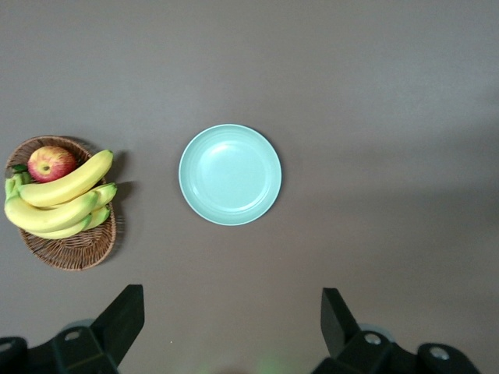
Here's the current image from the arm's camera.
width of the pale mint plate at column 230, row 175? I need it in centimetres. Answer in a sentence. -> The pale mint plate at column 230, row 175 measures 20.0 cm across.
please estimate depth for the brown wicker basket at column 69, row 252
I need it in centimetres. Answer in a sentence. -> Looking through the camera, the brown wicker basket at column 69, row 252 is about 64.3 cm away.
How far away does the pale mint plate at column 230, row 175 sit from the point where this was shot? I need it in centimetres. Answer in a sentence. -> The camera sees the pale mint plate at column 230, row 175 at a depth of 60.5 cm.
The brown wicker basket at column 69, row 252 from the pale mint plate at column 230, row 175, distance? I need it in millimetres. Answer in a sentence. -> A string stretched from the brown wicker basket at column 69, row 252 to the pale mint plate at column 230, row 175 would measure 386 mm.
